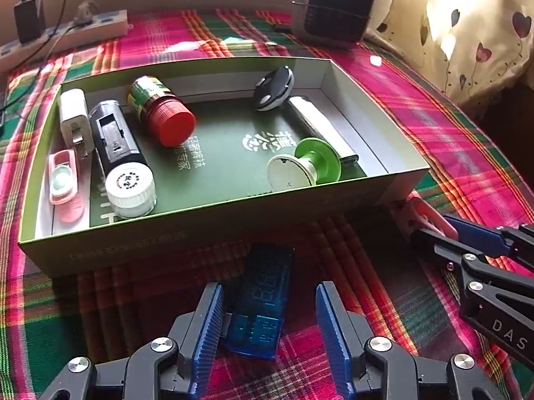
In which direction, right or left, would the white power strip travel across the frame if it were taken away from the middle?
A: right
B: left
B: left
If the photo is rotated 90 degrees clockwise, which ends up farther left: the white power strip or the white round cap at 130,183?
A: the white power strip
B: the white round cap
B: the white round cap
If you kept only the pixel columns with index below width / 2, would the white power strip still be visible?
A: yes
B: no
A: yes
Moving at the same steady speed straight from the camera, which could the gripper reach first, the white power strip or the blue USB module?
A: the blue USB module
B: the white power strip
A: the blue USB module
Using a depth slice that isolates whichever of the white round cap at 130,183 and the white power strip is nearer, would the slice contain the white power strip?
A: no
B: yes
A: no
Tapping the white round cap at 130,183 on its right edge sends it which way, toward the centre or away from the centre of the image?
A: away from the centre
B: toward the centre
A: away from the centre
